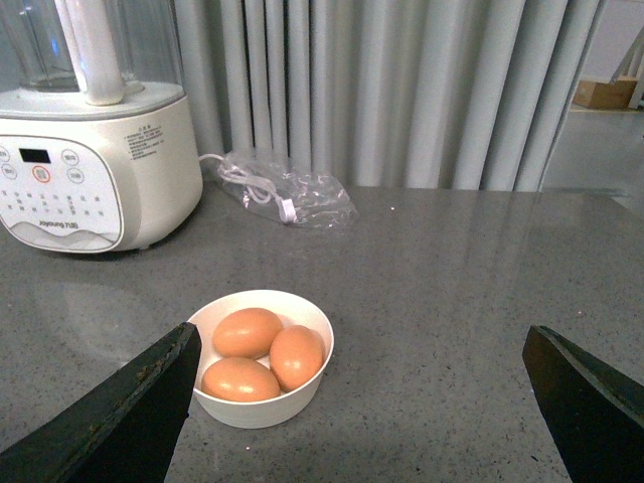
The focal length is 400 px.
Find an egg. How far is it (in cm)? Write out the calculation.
Location: (245, 334)
Edge pixels: (213, 333), (277, 333)
Span in the image = 277 - 213 = 64 px
Physical span ≈ 5.2 cm
Depth = focal length * physical span / span in the image = 400 * 5.2 / 64 = 32.5 cm
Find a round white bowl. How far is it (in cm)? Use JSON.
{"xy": [294, 309], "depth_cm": 35.1}
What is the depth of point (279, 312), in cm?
35.5
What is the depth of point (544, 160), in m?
0.662
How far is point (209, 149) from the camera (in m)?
0.674
